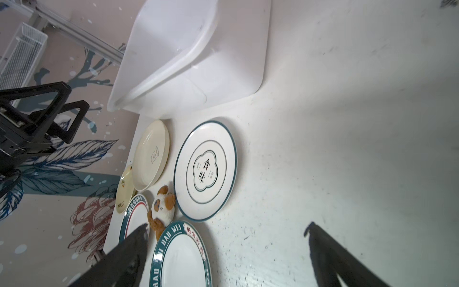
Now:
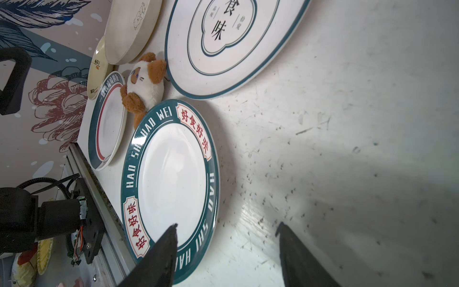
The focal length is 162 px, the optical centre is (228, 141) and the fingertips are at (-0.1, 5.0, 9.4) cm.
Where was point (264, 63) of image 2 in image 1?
[226, 199]
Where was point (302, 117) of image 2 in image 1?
[244, 229]
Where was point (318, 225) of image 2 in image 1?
out of view
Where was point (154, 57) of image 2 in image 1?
[167, 189]
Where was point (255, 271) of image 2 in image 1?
out of view
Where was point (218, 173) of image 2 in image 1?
[209, 268]
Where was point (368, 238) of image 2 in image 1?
out of view
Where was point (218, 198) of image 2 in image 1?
[211, 285]
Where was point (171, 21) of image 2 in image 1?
[175, 168]
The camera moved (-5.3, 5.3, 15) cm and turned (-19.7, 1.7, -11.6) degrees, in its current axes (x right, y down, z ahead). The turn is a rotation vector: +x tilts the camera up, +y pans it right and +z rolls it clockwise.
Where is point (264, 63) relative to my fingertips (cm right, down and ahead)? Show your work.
In image 1: (226, 199)
Lens distortion: small, but non-square pixels can throw off triangulation
Depth ≈ 12.0 cm
Right of the camera ≈ 2.6 cm
Down from the camera ≈ -5.4 cm
Offset = (right, down, depth) − fingertips = (2.6, -5.4, 12.0) − (-0.1, 5.0, 9.4) = (2.7, -10.4, 2.6) cm
If I closed now, would that point be between the fingertips? no
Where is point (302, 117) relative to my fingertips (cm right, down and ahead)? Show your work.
In image 1: (244, 229)
Lens distortion: small
Without the rotation = (244, 229) rotated by (19.7, -1.7, 11.6) degrees = (227, 167)
Shift in x = 227 − 302 = -75 px
Pixels from centre = 227 − 228 = -1 px
Depth = (focal length × move right − pixels from centre × move ahead) / shift = (162 × (-5.3) − (-1) × 15) / (-75) = (-858.6 − (-15)) / (-75) = -843.6 / (-75) = 11.2 cm
Right of the camera = (x − centre x) × depth / focal length = (302 − 228) × 11.2 / 162 = 5.1 cm
Down from the camera = (y − centre y) × depth / focal length = (117 − 141) × 11.2 / 162 = -1.7 cm
Offset = (right, down, depth) − fingertips = (5.1, -1.7, 11.2) − (-0.1, 5.0, 9.4) = (5.2, -6.7, 1.8) cm
If I closed now, would that point be between the fingertips? no
